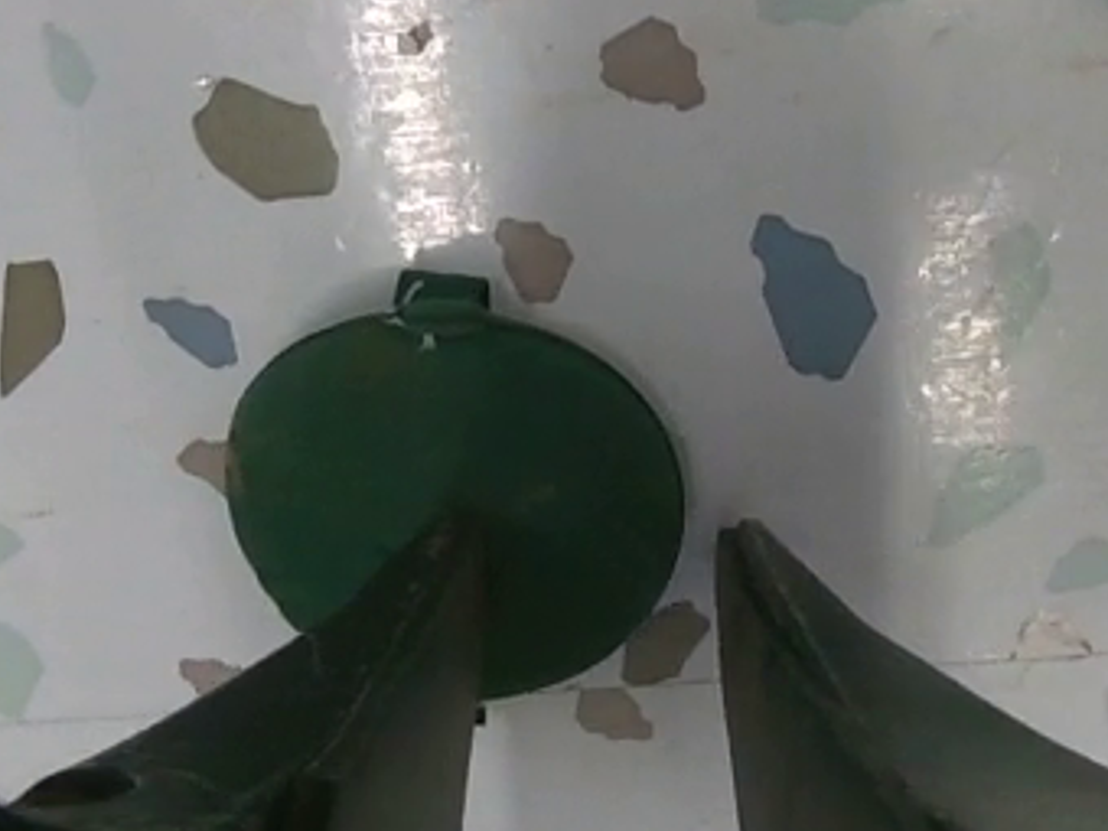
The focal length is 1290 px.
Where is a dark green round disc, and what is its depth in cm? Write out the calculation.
Location: (425, 412)
Endpoints: (263, 373), (641, 617)
Apparent size = sqrt((641 - 263)**2 + (617 - 373)**2) = 450 px
Actual size ~ 5.1 cm
Distance = focal length * actual size / apparent size = 1290 * 5.1 / 450 = 14.6 cm
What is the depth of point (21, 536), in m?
0.16
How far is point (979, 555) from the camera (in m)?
0.15
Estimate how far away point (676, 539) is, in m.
0.15
